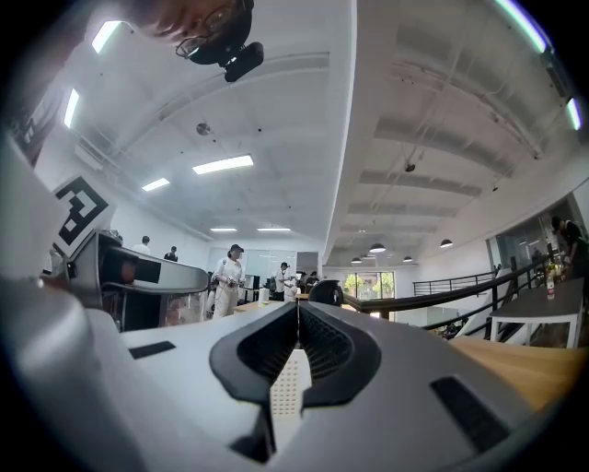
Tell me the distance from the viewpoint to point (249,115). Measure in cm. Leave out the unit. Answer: 200.0
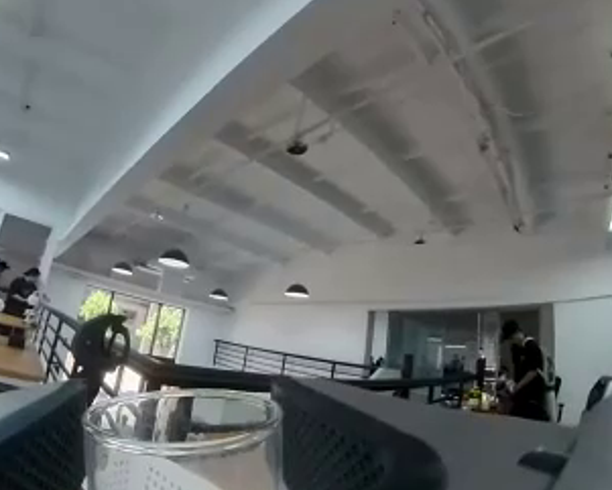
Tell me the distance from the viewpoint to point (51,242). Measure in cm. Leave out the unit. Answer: 418.2
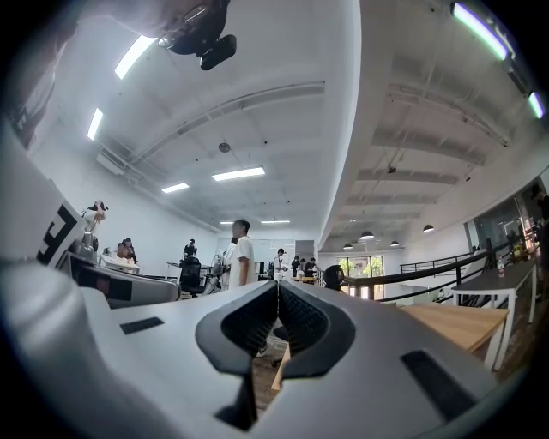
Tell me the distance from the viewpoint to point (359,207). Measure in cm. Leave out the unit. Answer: 522.2
